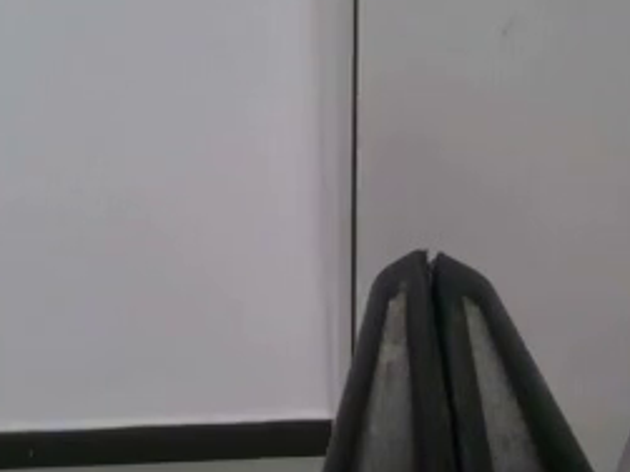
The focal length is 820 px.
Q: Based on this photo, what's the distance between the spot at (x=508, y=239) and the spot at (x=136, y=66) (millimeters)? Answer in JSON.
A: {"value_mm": 419}
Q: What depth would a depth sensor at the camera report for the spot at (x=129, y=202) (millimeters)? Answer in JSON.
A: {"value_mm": 904}
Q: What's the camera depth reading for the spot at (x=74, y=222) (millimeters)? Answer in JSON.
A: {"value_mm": 919}
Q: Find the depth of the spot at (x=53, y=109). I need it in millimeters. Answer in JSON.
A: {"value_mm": 836}
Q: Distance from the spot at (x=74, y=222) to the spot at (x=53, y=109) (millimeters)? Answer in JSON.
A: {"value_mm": 137}
